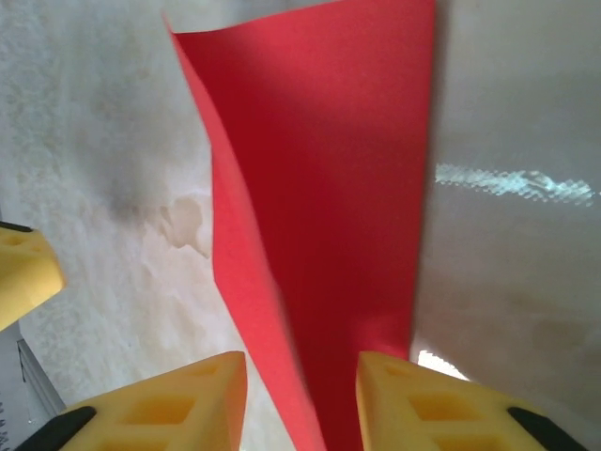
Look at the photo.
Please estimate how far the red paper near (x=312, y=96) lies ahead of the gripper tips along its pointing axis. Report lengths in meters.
0.046

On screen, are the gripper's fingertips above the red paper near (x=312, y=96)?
no

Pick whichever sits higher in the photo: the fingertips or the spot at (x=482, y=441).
the fingertips

